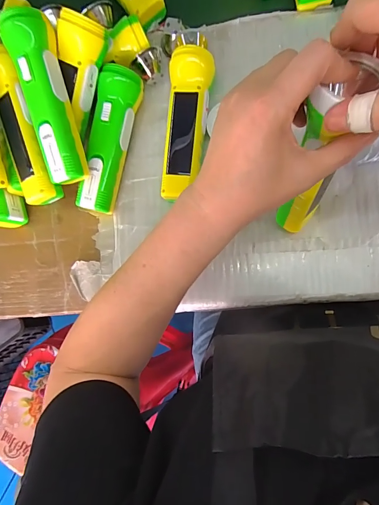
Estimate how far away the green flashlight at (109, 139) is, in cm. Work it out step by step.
Edge pixels: (124, 66), (97, 212)
True span ≈ 17.7 cm
Span in the image = sqrt((124 - 97)^2 + (212 - 66)^2) = 148 px
Focal length ≈ 320 px
Depth = focal length * true span / span in the image = 320 * 17.7 / 148 = 38.3 cm
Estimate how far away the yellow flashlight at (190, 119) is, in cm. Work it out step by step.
Edge pixels: (184, 43), (174, 200)
True span ≈ 18.0 cm
Span in the image = sqrt((184 - 174)^2 + (200 - 43)^2) = 157 px
Depth = focal length * true span / span in the image = 320 * 18.0 / 157 = 36.7 cm
